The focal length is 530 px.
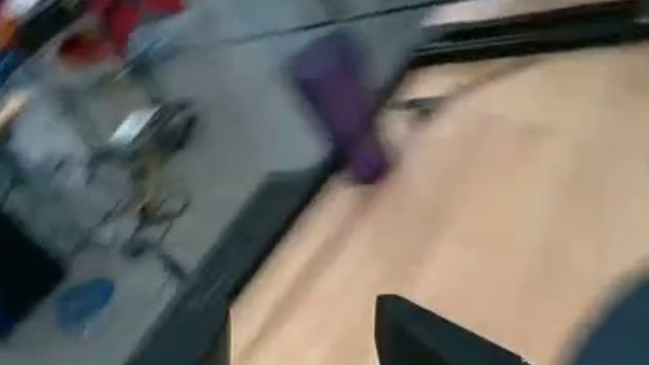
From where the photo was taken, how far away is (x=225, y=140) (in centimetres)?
288.0

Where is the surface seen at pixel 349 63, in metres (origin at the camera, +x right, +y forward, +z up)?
(0.022, 0.552, 0.118)

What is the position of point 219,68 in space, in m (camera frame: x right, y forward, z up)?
(-0.671, 3.374, 0.717)

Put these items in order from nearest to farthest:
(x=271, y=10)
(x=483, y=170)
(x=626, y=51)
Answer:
(x=483, y=170), (x=626, y=51), (x=271, y=10)

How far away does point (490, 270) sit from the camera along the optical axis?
47.4 cm

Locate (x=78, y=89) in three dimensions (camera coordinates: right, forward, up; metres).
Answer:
(-1.381, 2.881, 0.524)

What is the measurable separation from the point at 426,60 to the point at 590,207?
38.6 centimetres

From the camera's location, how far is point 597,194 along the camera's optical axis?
50.1cm

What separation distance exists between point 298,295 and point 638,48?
0.466m

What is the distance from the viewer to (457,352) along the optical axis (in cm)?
7.8

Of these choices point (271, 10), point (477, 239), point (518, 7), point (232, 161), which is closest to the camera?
point (477, 239)

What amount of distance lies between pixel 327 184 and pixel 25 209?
2474mm

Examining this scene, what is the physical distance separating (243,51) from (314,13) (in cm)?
54.3

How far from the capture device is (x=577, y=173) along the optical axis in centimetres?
53.0

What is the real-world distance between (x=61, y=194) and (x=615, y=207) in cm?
279.0

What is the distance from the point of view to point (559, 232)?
1.580ft

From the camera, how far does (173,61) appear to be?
125.72 inches

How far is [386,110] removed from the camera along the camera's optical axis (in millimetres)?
754

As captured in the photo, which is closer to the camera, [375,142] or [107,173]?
[375,142]

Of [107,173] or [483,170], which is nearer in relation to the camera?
[483,170]

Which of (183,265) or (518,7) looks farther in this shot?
(183,265)

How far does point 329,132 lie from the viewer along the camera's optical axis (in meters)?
0.608

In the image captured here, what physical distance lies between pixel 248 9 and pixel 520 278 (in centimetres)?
317.5
